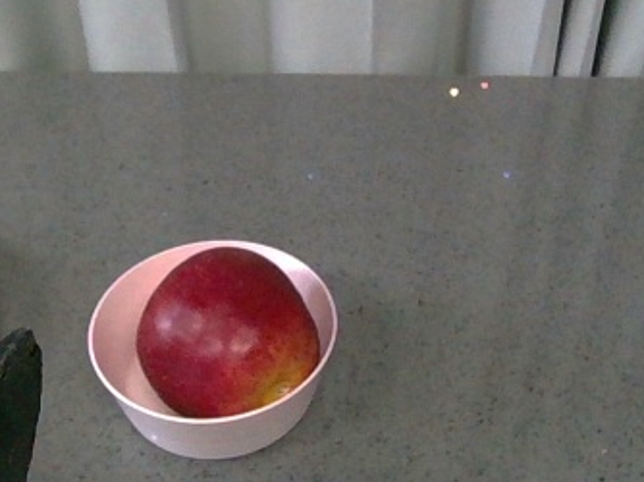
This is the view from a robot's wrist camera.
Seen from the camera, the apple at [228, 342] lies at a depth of 0.343 metres.
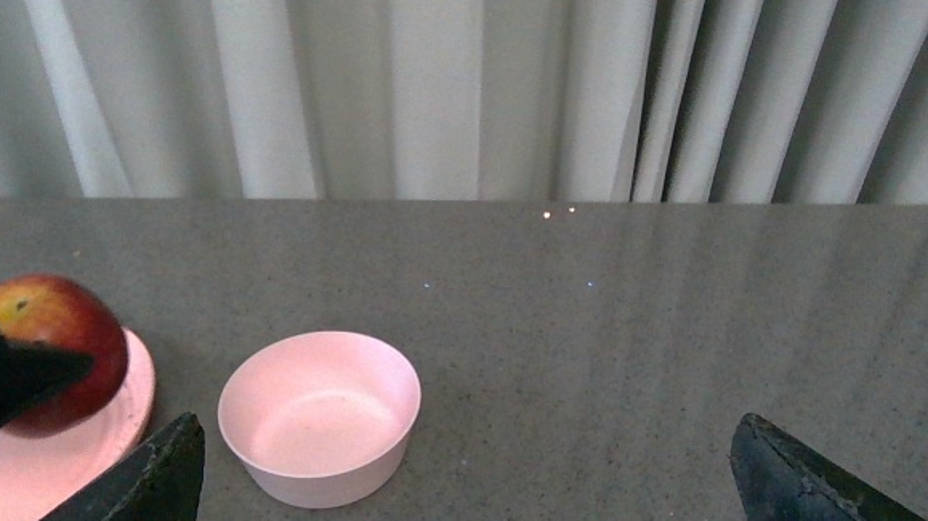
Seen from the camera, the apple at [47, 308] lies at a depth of 0.303 metres.
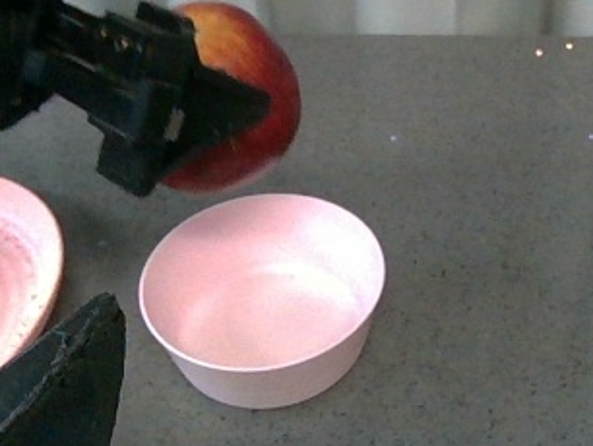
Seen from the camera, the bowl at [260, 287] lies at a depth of 0.435 metres.
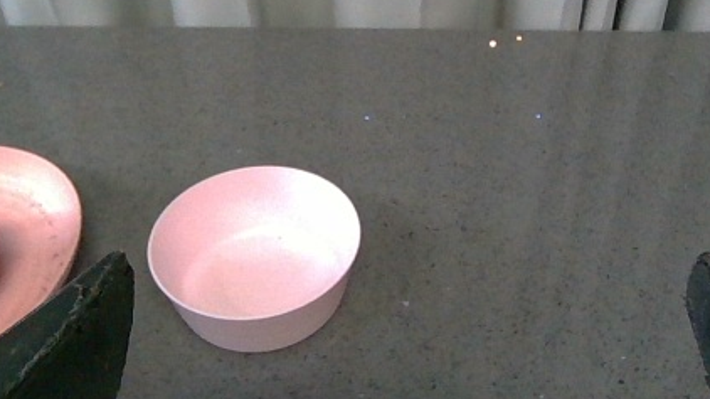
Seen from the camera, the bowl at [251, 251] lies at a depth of 0.433 metres.
